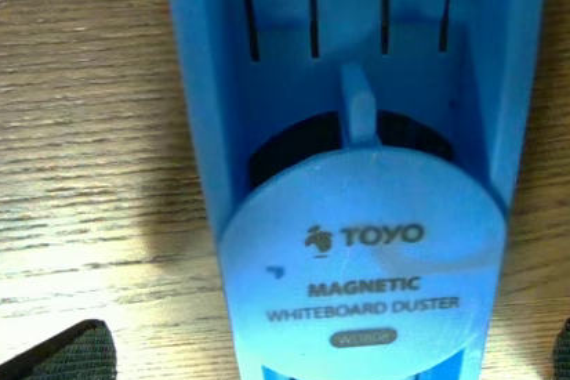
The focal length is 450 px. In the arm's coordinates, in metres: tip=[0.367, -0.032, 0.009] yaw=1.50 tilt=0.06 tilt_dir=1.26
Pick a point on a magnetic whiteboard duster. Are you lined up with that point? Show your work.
Magnetic whiteboard duster: at (366, 250)
Going straight down, the gripper lands at: (335, 341)
Error right in the image ≈ 0.005 m
Error up in the image ≈ 0.027 m
Image right, in the arm's axes = (cos(yaw), sin(yaw)) = (cos(1.50), sin(1.50)) = (0.071, 0.997)
Image up, in the arm's axes = (-sin(yaw), cos(yaw)) = (-0.997, 0.071)
Move = error right × image right + error up × image up = 0.005 × (0.071, 0.997) + 0.027 × (-0.997, 0.071) = (-0.027, 0.007) m
New position = tip + move = (0.367, -0.032) + (-0.027, 0.007) = (0.340, -0.025) m
Distance to move = √((-0.027)² + 0.007²) = 0.028 m
Lined up (within 0.02 m)? 0.028 ≥ 0.02, so no
